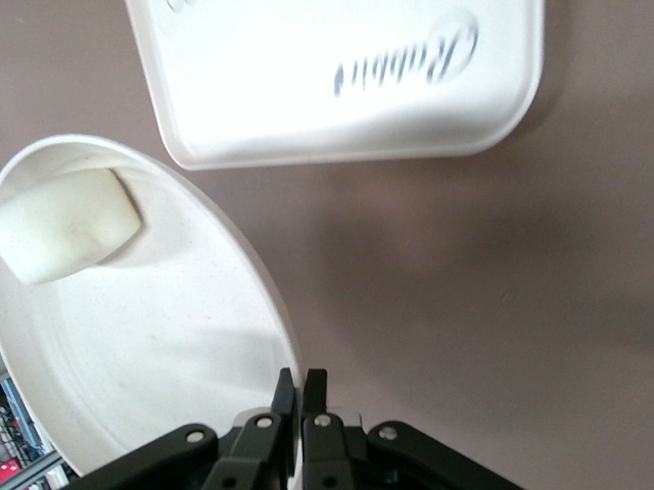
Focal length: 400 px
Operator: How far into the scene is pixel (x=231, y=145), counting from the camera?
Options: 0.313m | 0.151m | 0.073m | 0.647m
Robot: 0.313m
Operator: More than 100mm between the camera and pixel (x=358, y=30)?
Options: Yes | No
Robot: Yes
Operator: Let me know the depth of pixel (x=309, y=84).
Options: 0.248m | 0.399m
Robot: 0.248m
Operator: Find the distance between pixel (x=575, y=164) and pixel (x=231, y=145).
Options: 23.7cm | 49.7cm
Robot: 23.7cm
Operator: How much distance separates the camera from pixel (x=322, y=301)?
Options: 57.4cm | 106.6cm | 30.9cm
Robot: 30.9cm
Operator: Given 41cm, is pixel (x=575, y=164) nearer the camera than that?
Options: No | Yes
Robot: Yes
